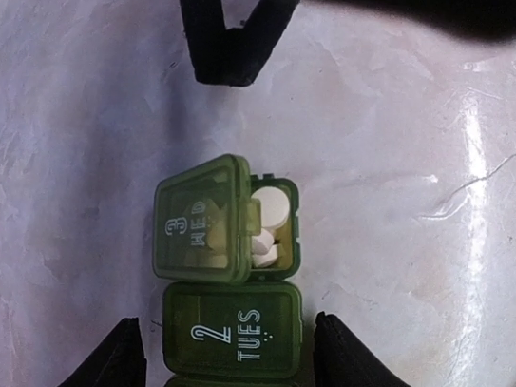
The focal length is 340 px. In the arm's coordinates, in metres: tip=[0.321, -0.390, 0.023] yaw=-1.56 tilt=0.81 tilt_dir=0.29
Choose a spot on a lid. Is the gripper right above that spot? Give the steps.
Lid: pixel (224, 330)
Going straight down, the gripper lands at: (228, 333)
Gap right in the picture ≈ 0.003 m
Gap up in the picture ≈ 0.003 m
Picture right, in the arm's axes = (cos(yaw), sin(yaw)) = (cos(-1.56), sin(-1.56)) = (0.011, -1.000)
Picture up, in the arm's axes = (-sin(yaw), cos(yaw)) = (1.000, 0.011)
Move = gap right × picture right + gap up × picture up = 0.003 × (0.011, -1.000) + 0.003 × (1.000, 0.011) = (0.003, -0.003) m
Goal = tip + move = (0.321, -0.390) + (0.003, -0.003) = (0.324, -0.393) m
Distance to move = √(0.003² + (-0.003)²) = 0.004 m
Lined up (within 0.02 m)? 0.004 < 0.02, so yes
